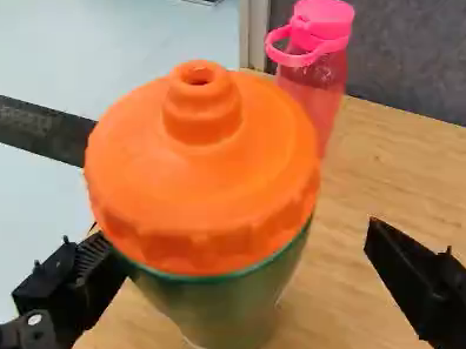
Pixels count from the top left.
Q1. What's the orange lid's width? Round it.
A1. roughly 11 cm

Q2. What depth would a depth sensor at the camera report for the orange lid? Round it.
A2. roughly 12 cm

